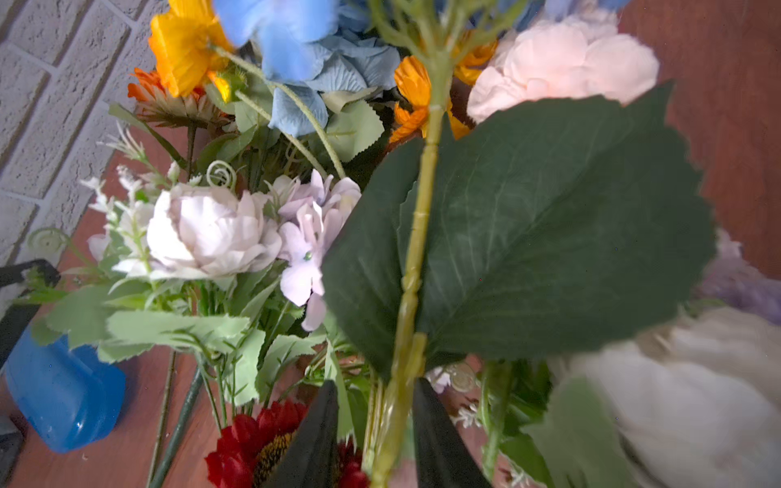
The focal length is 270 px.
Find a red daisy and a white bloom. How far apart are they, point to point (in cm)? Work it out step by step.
Red daisy: pixel (253, 443), depth ≈ 15.5 cm
White bloom: pixel (210, 236), depth ≈ 10.6 cm
Difference across the image ≈ 10.9 cm
Depth difference = 15.5 − 10.6 = 4.9 cm
Total distance = √(difference across the image² + depth difference²) = √(10.9² + 4.9²) = 12.0 cm
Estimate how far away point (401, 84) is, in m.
0.164
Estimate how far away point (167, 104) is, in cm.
24.5
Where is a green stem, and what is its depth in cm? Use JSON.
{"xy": [497, 382], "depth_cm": 12.4}
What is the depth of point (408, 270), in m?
0.098
